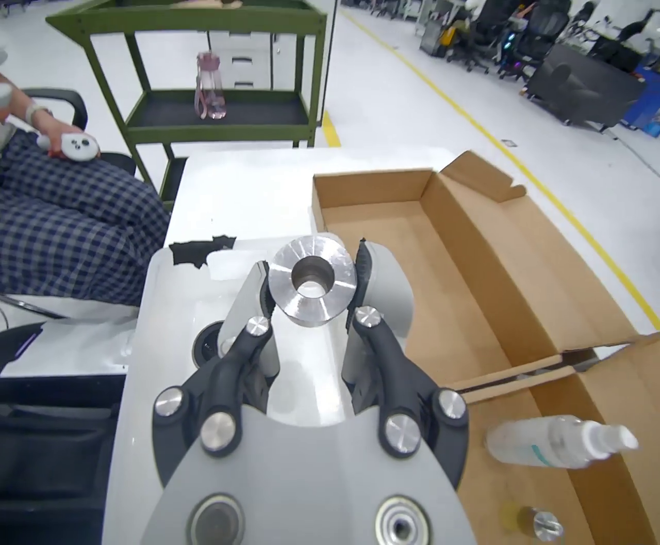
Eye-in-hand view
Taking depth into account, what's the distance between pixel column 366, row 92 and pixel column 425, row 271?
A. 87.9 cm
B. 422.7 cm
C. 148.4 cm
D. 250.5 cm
D
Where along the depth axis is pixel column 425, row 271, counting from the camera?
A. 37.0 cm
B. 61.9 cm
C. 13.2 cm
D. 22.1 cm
A
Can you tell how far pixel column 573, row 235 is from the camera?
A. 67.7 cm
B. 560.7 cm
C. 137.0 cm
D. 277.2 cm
C
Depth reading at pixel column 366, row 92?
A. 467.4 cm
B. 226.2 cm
B
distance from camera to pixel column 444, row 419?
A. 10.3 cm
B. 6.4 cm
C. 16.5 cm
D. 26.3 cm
B
